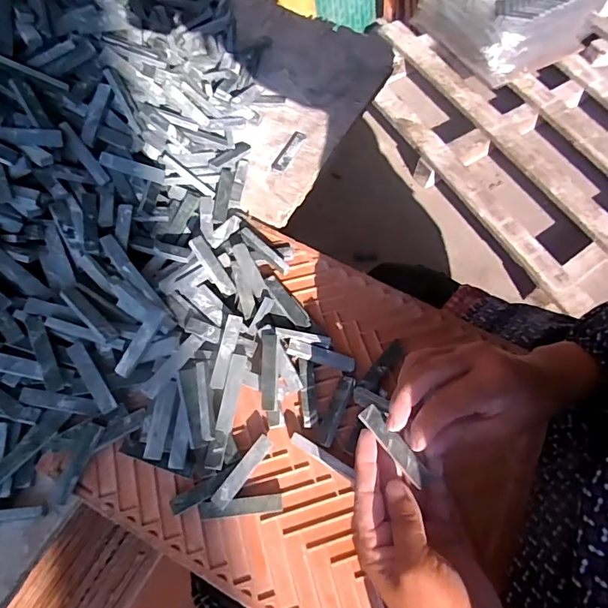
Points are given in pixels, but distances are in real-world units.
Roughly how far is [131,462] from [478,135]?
1.067 meters

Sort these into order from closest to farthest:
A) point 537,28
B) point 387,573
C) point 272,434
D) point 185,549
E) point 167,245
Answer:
point 387,573 → point 185,549 → point 272,434 → point 167,245 → point 537,28

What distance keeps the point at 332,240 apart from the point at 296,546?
77.0 centimetres

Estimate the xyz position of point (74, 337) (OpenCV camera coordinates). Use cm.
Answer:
(-19.3, 2.8, 39.0)

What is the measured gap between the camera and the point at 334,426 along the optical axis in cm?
38.7

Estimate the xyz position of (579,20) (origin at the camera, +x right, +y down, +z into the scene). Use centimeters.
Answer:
(69.7, -71.6, 116.8)

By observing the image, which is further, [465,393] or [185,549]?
[185,549]

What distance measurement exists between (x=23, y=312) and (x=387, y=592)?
1.120ft

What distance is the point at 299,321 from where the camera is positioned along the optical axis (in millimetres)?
426

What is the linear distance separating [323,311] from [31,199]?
274 mm

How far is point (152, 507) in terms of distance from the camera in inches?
14.46

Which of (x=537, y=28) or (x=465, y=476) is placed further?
(x=537, y=28)

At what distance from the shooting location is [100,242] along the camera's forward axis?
0.421 metres

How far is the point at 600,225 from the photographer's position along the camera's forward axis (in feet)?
3.172

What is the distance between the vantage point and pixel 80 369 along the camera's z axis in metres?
0.379

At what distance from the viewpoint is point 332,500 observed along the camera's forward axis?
375mm

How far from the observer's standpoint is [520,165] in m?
1.060

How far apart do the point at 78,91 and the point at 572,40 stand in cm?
130.4

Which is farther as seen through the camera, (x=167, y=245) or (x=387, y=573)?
(x=167, y=245)

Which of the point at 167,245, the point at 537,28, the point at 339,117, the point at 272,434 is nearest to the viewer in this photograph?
the point at 272,434

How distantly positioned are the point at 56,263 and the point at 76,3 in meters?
0.249

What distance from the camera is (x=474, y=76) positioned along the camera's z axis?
1.261 meters

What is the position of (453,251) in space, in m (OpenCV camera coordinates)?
(0.339, -0.120, 1.045)
